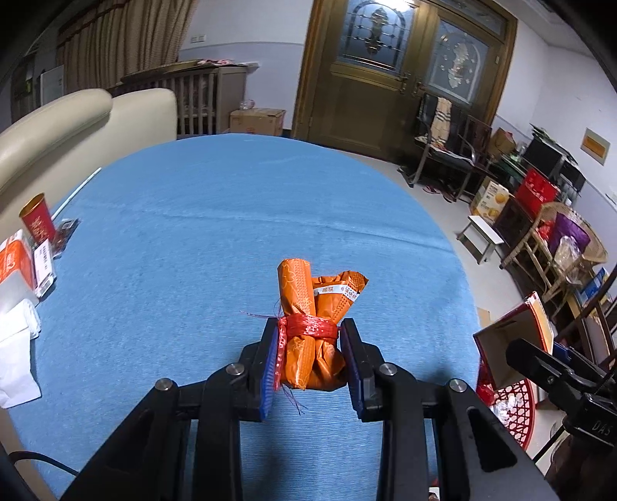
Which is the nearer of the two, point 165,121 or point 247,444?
point 247,444

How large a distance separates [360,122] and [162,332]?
2.683 metres

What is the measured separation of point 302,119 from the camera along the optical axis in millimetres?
2215

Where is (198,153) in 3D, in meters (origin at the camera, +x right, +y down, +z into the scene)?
(-0.269, -0.271, 0.492)

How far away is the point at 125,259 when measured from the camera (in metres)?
0.245

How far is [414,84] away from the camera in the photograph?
177.0cm

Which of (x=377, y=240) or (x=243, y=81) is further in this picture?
(x=243, y=81)

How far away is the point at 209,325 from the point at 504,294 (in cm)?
181.8

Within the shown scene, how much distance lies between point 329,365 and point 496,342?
144mm

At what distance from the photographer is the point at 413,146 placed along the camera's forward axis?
2.308 meters

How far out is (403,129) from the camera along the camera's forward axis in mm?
2188

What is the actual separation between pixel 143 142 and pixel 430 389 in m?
0.903

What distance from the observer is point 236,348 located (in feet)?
0.659

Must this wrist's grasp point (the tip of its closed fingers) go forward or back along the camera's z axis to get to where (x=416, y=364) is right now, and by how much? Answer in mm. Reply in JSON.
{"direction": "forward", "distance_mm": 81}

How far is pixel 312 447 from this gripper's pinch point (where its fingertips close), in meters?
0.115

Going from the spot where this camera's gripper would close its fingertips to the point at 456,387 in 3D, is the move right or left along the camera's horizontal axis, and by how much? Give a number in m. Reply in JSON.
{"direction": "right", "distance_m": 0.050}

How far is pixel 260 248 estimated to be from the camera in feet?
0.963

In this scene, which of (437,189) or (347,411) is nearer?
(347,411)

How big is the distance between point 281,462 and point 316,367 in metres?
0.117

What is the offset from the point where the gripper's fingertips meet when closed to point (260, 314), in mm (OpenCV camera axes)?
(-47, 16, 99)

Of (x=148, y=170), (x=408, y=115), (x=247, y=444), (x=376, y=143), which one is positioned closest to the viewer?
(x=247, y=444)

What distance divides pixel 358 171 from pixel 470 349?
441 mm

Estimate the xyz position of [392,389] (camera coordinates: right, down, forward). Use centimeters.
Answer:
(2.7, 4.1, 6.6)

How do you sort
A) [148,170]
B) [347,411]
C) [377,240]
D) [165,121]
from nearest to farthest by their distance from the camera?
[347,411], [377,240], [148,170], [165,121]

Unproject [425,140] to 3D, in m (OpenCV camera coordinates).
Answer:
(1.137, -1.196, 1.862)

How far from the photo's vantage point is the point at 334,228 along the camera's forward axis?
1.133ft

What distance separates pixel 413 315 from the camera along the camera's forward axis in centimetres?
25.6
